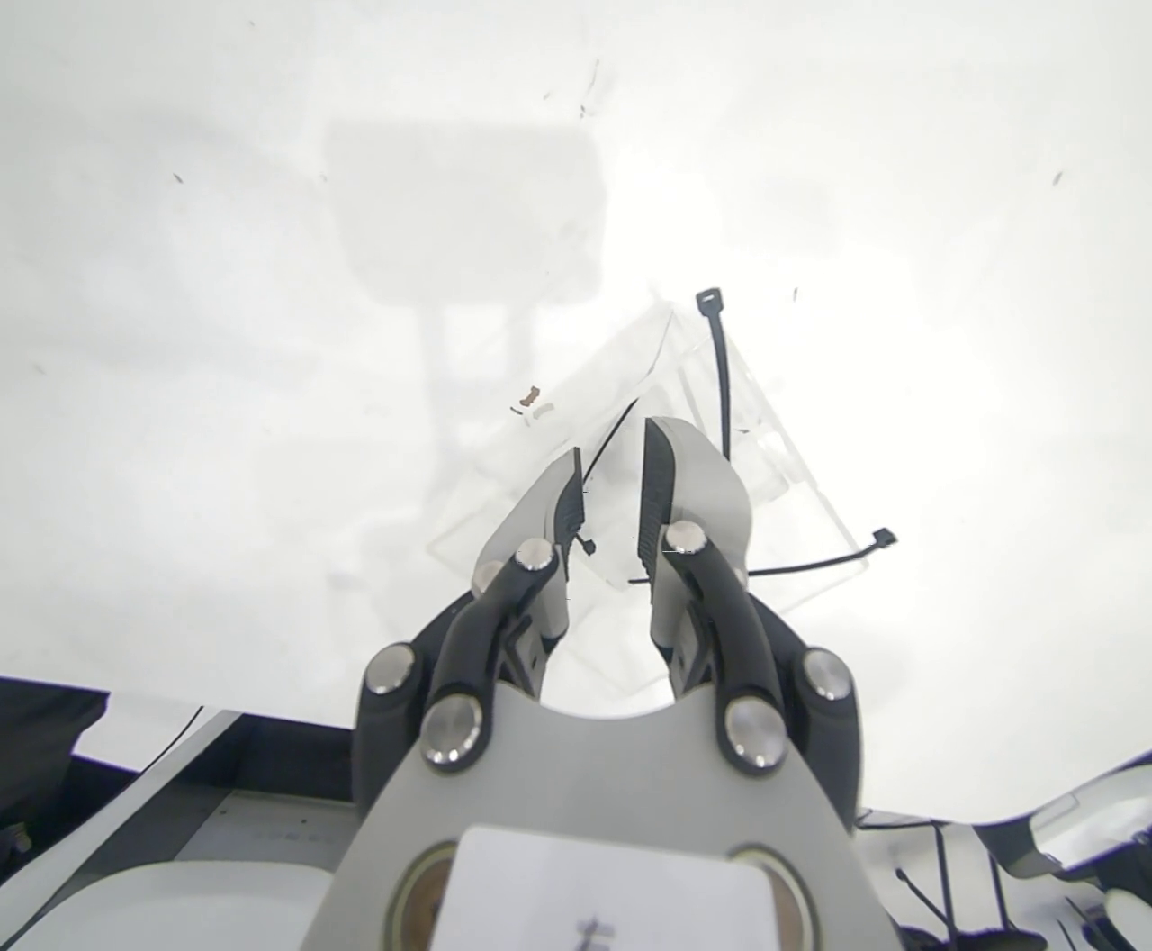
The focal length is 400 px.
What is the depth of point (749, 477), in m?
0.15
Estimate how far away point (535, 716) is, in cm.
6.0
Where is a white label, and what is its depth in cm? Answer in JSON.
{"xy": [588, 892], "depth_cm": 4.4}
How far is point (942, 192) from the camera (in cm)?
11.3
